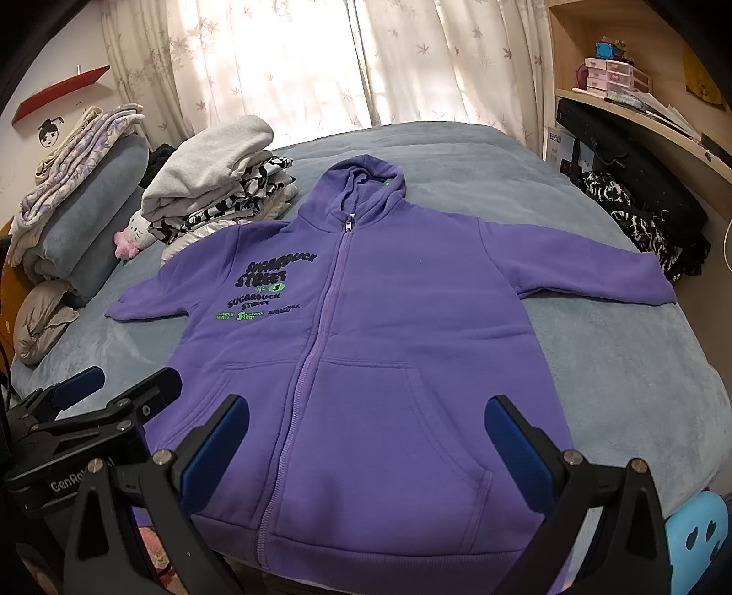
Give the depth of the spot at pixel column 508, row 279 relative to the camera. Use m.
0.337 meters
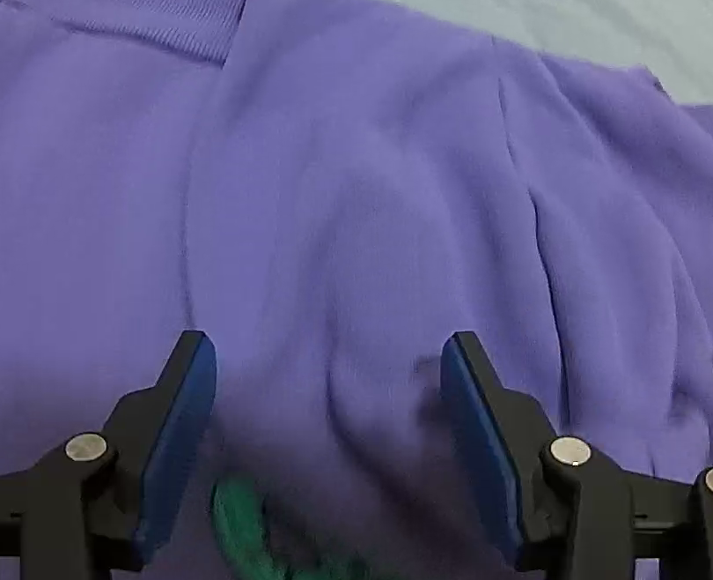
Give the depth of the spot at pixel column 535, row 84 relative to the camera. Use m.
0.222 meters
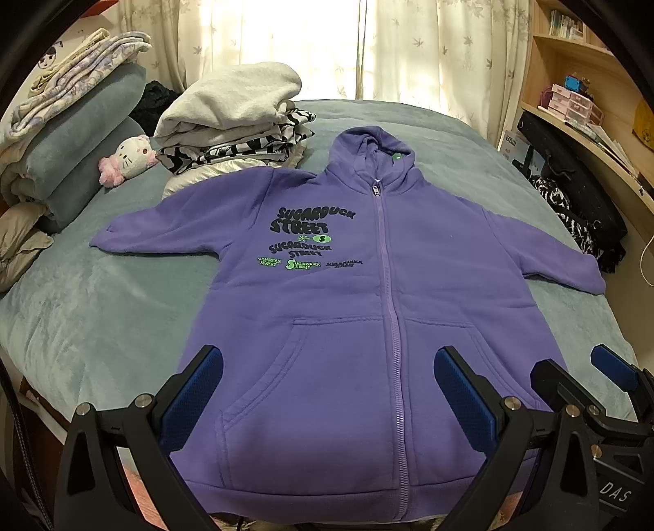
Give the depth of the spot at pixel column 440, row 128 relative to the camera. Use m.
0.824 meters
